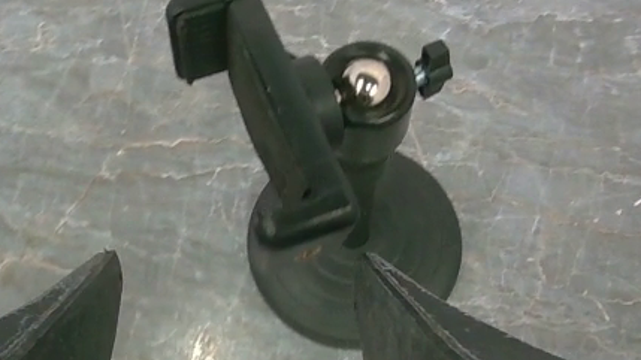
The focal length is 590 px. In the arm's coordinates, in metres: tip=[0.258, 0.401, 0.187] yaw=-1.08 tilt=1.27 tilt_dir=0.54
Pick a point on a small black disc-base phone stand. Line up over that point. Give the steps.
Small black disc-base phone stand: at (327, 124)
Spot straight below the gripper: (291, 353)
Gap right in the picture ≈ 0.026 m
Gap up in the picture ≈ 0.035 m
Picture right, in the arm's axes = (cos(yaw), sin(yaw)) = (cos(-1.08), sin(-1.08)) = (0.471, -0.882)
Picture up, in the arm's axes = (-sin(yaw), cos(yaw)) = (0.882, 0.471)
Move = gap right × picture right + gap up × picture up = 0.026 × (0.471, -0.882) + 0.035 × (0.882, 0.471) = (0.043, -0.006) m
Goal = tip + move = (0.258, 0.401) + (0.043, -0.006) = (0.301, 0.395) m
Length of the move = √(0.043² + (-0.006)²) = 0.043 m
Lined up before the move (within 0.02 m)? 0.043 ≥ 0.02, so no
